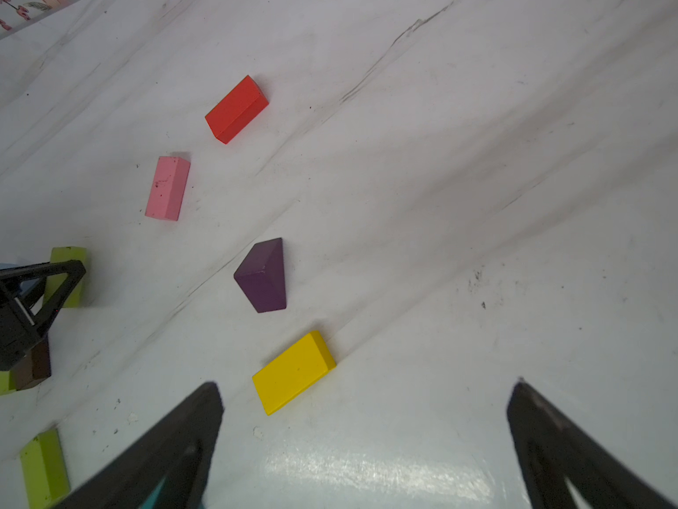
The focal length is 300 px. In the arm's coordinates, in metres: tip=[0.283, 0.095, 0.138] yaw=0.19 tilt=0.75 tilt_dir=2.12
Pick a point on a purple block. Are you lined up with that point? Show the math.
Purple block: pixel (260, 274)
Spot straight below the gripper: (415, 344)
Offset right in the picture ≈ -0.114 m
Offset up in the picture ≈ 0.047 m
Picture right, in the arm's axes = (cos(yaw), sin(yaw)) = (cos(0.19), sin(0.19)) = (0.982, 0.189)
Picture up, in the arm's axes = (-sin(yaw), cos(yaw)) = (-0.189, 0.982)
Move = offset right × picture right + offset up × picture up = -0.114 × (0.982, 0.189) + 0.047 × (-0.189, 0.982) = (-0.121, 0.025) m
Target = tip + move = (0.283, 0.095) + (-0.121, 0.025) = (0.162, 0.120) m
Length of the move = √((-0.121)² + 0.025²) = 0.124 m
Lined up (within 0.02 m)? 0.124 ≥ 0.02, so no
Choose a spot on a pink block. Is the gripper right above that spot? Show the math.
Pink block: pixel (172, 168)
Spot straight below the gripper: (415, 344)
Offset right in the picture ≈ -0.236 m
Offset up in the picture ≈ 0.151 m
Picture right, in the arm's axes = (cos(yaw), sin(yaw)) = (cos(0.19), sin(0.19)) = (0.982, 0.189)
Picture up, in the arm's axes = (-sin(yaw), cos(yaw)) = (-0.189, 0.982)
Move = offset right × picture right + offset up × picture up = -0.236 × (0.982, 0.189) + 0.151 × (-0.189, 0.982) = (-0.260, 0.104) m
Target = tip + move = (0.283, 0.095) + (-0.260, 0.104) = (0.023, 0.199) m
Length of the move = √((-0.260)² + 0.104²) = 0.280 m
Lined up (within 0.02 m)? 0.280 ≥ 0.02, so no
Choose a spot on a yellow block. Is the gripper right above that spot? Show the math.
Yellow block: pixel (298, 368)
Spot straight below the gripper: (415, 344)
Offset right in the picture ≈ -0.086 m
Offset up in the picture ≈ -0.017 m
Picture right, in the arm's axes = (cos(yaw), sin(yaw)) = (cos(0.19), sin(0.19)) = (0.982, 0.189)
Picture up, in the arm's axes = (-sin(yaw), cos(yaw)) = (-0.189, 0.982)
Move = offset right × picture right + offset up × picture up = -0.086 × (0.982, 0.189) + (-0.017) × (-0.189, 0.982) = (-0.081, -0.033) m
Target = tip + move = (0.283, 0.095) + (-0.081, -0.033) = (0.202, 0.062) m
Length of the move = √((-0.081)² + (-0.033)²) = 0.087 m
Lined up (within 0.02 m)? 0.087 ≥ 0.02, so no
